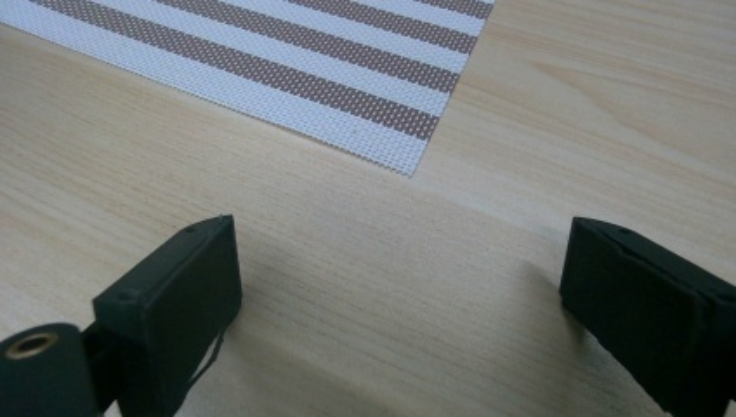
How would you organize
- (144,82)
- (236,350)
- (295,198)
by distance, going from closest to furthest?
(236,350)
(295,198)
(144,82)

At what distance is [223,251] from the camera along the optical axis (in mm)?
76

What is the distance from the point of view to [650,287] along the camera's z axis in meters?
0.06

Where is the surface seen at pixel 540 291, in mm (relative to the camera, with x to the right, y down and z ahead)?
(46, 22, 100)

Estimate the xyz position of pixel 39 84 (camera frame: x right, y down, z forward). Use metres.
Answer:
(-0.118, -0.044, 0.135)

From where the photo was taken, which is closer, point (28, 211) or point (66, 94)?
point (28, 211)

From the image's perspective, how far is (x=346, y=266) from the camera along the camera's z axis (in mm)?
102

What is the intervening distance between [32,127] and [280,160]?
86mm

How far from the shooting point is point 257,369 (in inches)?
3.55

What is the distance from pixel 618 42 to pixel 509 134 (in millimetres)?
69

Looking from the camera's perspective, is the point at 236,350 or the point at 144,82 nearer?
the point at 236,350

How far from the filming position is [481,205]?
11.1cm

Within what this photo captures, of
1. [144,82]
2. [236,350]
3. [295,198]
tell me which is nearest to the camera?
[236,350]

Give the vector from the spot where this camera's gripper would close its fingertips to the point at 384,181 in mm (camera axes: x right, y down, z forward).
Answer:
(-4, -15, 3)

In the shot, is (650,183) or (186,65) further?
(186,65)

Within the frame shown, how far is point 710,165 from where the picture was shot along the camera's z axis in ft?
0.39

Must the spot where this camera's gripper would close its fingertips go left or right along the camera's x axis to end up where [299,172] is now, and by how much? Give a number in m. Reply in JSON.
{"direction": "left", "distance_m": 0.030}

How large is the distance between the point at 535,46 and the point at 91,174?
0.16 metres

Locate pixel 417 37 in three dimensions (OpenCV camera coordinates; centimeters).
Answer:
(2.0, -6.7, 14.7)

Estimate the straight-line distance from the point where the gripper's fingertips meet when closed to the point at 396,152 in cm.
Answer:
2.6

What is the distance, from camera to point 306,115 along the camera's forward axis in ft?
0.42

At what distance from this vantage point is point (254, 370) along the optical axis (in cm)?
9.0

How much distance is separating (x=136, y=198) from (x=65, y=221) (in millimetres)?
20

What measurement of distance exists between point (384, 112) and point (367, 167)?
0.92 inches

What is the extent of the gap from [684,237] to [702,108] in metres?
0.06

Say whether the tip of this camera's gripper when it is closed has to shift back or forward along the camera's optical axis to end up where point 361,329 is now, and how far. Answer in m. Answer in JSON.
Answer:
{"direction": "back", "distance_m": 0.018}

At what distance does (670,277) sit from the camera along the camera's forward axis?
0.06 meters
